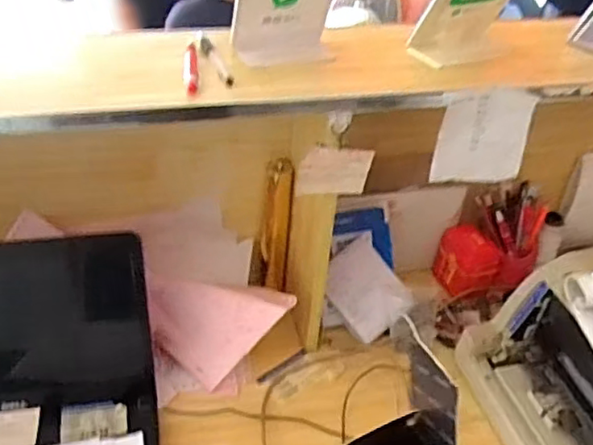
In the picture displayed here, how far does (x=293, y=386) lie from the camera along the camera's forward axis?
808mm

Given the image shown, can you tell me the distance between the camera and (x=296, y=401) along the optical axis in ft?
2.59

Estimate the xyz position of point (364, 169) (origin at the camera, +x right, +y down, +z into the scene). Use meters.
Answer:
(0.077, -0.060, 0.699)

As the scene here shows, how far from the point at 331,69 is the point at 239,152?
0.19m

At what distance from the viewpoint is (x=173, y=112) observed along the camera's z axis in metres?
0.62

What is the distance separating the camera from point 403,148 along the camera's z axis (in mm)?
884

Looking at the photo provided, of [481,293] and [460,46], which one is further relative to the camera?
[481,293]

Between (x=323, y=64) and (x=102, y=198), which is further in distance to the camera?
(x=102, y=198)

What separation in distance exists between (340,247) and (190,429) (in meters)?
0.32

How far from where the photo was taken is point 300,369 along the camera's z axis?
83.5cm

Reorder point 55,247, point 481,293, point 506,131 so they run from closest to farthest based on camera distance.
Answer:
point 506,131
point 55,247
point 481,293

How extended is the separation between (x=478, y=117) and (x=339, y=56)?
17.1 cm

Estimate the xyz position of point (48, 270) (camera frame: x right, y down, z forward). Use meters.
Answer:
(-0.326, 0.063, 0.798)

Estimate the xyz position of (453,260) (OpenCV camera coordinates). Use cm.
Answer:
(23.9, 5.9, 95.2)

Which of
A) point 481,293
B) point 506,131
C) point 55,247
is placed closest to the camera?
point 506,131

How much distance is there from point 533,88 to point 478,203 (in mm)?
287

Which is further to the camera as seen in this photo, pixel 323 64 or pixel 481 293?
pixel 481 293

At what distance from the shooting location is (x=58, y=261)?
2.642ft

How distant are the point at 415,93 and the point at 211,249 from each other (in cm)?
38.6

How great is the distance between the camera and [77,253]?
81.5cm

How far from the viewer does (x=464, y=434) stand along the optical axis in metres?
0.78

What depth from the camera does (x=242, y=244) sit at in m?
0.91

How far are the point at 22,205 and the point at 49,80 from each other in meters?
0.22
